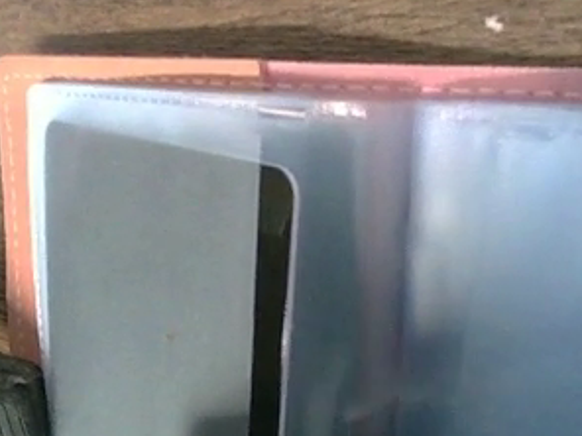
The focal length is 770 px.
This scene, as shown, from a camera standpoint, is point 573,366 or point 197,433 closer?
point 573,366

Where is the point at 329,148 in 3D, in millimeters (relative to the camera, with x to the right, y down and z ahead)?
(4, -8, 89)

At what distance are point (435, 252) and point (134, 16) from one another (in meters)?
0.062

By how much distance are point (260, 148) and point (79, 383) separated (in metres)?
0.053

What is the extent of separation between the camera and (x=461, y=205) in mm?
85

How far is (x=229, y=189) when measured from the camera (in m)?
0.095

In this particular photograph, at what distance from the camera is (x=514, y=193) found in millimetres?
82

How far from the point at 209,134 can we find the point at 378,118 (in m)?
0.022

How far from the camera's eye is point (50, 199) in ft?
0.383

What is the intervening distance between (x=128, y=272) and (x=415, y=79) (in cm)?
4.7

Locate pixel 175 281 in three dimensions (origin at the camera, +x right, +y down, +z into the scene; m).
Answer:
(-0.015, 0.009, 0.102)

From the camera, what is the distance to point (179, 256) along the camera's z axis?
0.331 ft

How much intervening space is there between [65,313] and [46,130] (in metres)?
0.029

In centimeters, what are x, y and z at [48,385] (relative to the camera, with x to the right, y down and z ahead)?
(-4.1, 2.8, 12.5)

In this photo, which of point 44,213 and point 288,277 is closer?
point 288,277

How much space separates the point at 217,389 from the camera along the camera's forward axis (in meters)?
0.099

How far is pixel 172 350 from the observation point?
103 millimetres

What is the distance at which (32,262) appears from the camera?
0.127 metres

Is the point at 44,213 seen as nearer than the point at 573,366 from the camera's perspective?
No

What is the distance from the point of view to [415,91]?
0.299 ft

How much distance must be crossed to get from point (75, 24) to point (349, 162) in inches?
2.43
